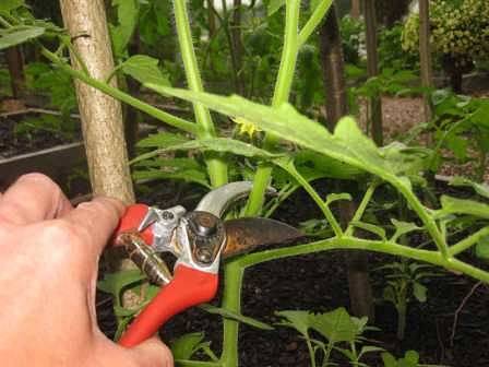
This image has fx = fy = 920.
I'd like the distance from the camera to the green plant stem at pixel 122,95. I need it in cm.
That's 62 centimetres.

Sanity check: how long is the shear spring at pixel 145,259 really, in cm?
I make the shear spring at pixel 145,259 about 4 centimetres.

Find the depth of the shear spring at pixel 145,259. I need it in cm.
I'd estimate 60 centimetres.

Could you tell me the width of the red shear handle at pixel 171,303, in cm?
Somewhere near 2 centimetres.

